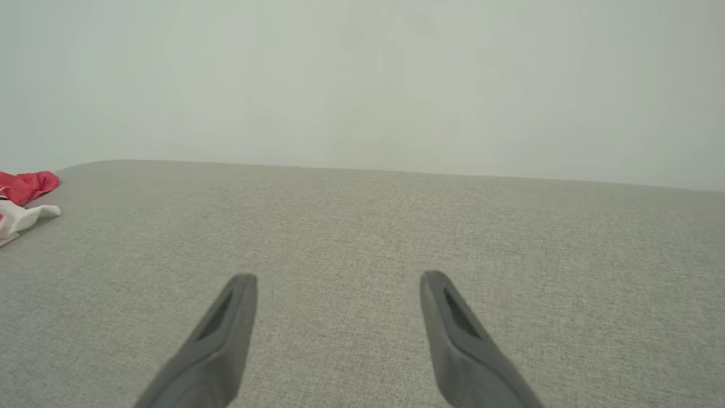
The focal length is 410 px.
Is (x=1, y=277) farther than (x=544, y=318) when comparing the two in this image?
Yes

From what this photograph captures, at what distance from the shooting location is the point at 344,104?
2.025 ft

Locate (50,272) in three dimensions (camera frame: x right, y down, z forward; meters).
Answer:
(-0.244, 0.052, 0.308)

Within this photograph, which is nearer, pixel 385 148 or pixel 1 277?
pixel 1 277

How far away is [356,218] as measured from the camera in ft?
1.123

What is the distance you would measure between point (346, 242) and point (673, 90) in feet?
1.398

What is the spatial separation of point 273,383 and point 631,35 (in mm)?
514

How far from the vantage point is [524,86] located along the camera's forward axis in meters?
0.531

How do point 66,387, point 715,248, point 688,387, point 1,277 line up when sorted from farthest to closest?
1. point 1,277
2. point 715,248
3. point 66,387
4. point 688,387

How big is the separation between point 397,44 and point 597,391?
48.3 cm

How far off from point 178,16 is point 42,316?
523 millimetres

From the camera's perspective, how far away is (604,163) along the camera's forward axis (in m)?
0.532

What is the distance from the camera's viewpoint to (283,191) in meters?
0.410

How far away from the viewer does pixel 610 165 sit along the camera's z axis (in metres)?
0.530

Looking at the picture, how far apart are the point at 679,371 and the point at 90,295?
0.354 metres

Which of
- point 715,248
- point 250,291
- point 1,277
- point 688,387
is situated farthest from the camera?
point 1,277

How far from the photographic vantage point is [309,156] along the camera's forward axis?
669 millimetres

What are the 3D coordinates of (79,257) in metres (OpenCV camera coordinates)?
(-0.229, 0.042, 0.324)

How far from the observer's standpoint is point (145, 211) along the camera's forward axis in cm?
39.1

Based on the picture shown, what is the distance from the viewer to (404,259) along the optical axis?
0.923ft

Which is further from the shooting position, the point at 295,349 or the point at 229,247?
the point at 229,247

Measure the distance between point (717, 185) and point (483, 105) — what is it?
0.961 ft

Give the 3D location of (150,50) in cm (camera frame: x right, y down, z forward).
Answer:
(-33.5, -24.1, 68.7)
